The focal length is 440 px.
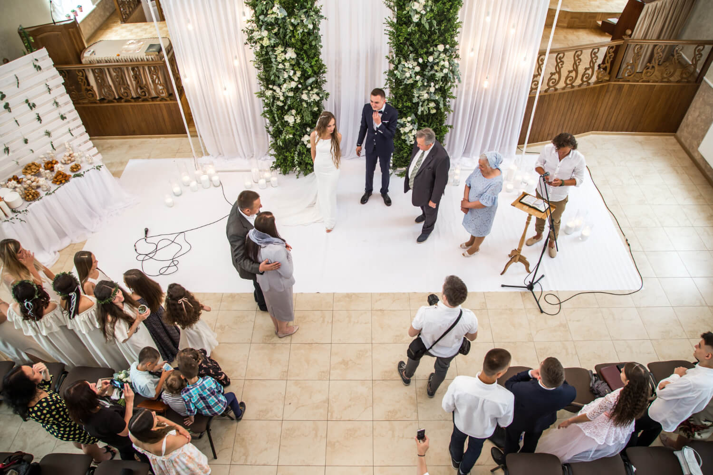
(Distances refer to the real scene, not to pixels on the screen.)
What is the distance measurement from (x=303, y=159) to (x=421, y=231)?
2037 mm

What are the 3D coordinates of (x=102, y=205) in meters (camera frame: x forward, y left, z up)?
(6.02, 3.44, 0.43)

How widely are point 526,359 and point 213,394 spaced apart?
9.51 feet

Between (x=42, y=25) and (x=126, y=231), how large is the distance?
3405mm

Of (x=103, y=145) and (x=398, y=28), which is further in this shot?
(x=103, y=145)

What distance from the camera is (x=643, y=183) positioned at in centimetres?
645

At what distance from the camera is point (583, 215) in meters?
5.79

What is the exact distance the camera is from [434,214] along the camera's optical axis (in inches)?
208

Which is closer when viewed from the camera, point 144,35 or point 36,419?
point 36,419

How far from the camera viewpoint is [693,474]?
9.82ft

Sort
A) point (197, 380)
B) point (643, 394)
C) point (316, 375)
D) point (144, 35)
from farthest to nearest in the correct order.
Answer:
1. point (144, 35)
2. point (316, 375)
3. point (197, 380)
4. point (643, 394)

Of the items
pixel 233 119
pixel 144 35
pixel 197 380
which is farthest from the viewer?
pixel 144 35

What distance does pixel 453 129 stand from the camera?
668cm

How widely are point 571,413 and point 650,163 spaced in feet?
15.6

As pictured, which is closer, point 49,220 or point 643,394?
point 643,394

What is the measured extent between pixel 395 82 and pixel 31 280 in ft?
14.9

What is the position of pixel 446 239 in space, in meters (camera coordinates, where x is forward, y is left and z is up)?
(5.59, -1.12, -0.03)

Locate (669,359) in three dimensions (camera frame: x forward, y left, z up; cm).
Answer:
(434, -305, -119)

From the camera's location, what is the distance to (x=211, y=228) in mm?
5824

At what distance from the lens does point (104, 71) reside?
6824 mm

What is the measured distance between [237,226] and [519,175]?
444 cm

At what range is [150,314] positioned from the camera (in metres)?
3.90

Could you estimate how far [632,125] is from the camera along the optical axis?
733cm
